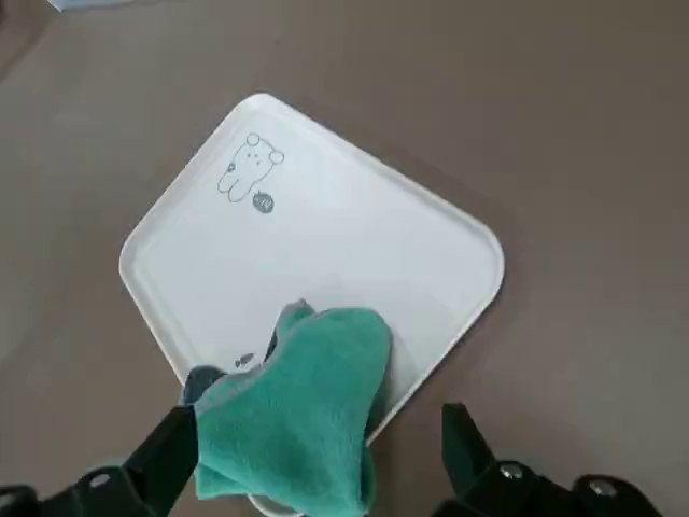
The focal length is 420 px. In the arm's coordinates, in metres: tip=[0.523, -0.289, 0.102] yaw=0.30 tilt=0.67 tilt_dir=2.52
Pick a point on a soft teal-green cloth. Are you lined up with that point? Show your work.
Soft teal-green cloth: at (283, 425)
Going straight down, the gripper lands at: (406, 416)
Gap right in the image ~ -0.040 m
Gap up in the image ~ -0.007 m
Image right, in the arm's axes = (cos(yaw), sin(yaw)) = (cos(0.30), sin(0.30)) = (0.955, 0.296)
Image up, in the arm's axes = (-sin(yaw), cos(yaw)) = (-0.296, 0.955)
Move = gap right * image right + gap up * image up = -0.040 * (0.955, 0.296) + (-0.007) * (-0.296, 0.955) = (-0.036, -0.019) m
Goal = tip + move = (0.523, -0.289) + (-0.036, -0.019) = (0.487, -0.308) m
Distance to move = sqrt((-0.036)**2 + (-0.019)**2) = 0.041 m
Lined up (within 0.02 m)? 0.041 >= 0.02, so no
